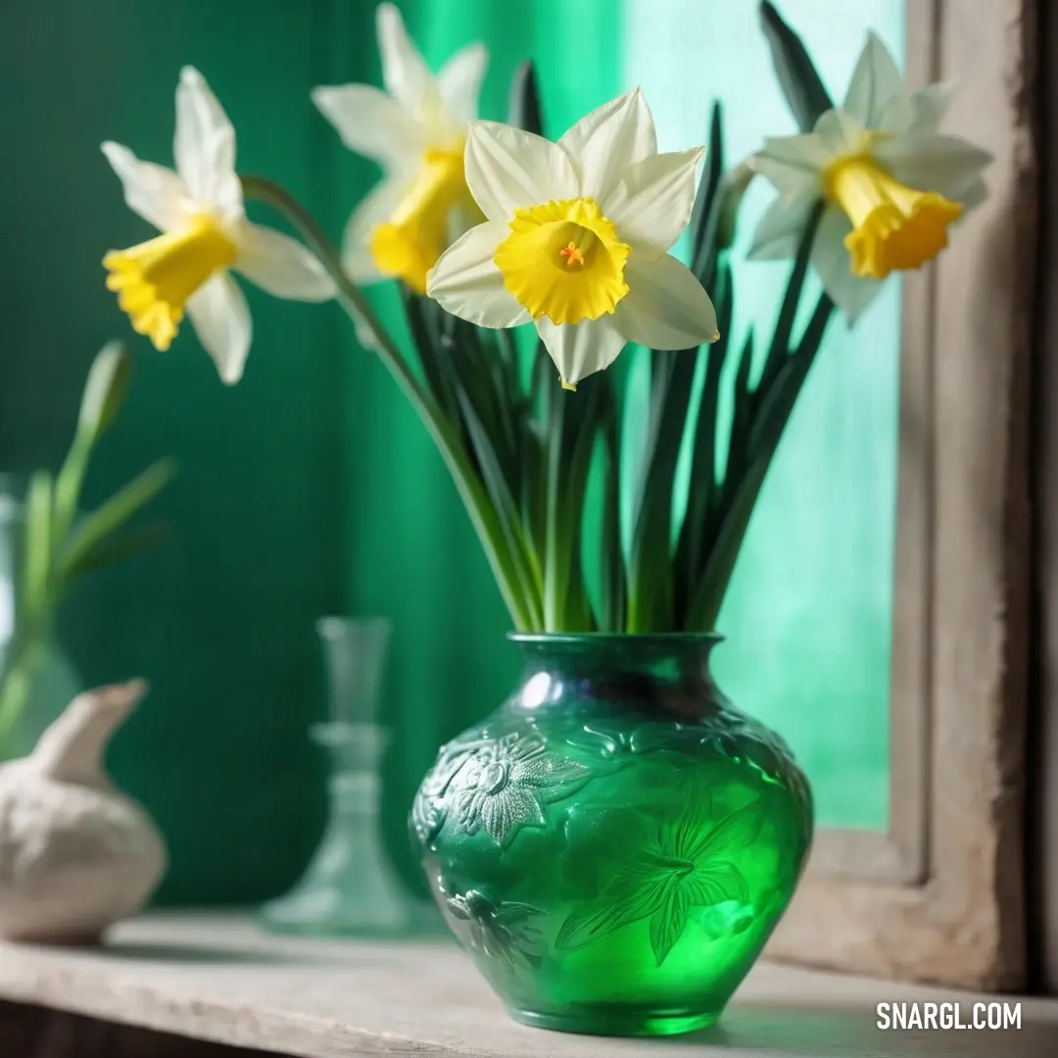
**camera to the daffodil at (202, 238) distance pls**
79.8cm.

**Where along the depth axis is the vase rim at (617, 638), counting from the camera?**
72.8cm.

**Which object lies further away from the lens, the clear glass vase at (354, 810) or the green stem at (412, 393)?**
The clear glass vase.

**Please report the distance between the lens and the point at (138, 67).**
103.9cm.

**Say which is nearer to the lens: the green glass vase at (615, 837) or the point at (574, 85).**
The green glass vase at (615, 837).

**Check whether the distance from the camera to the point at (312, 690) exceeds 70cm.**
Yes.

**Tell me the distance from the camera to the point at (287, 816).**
107.7cm.

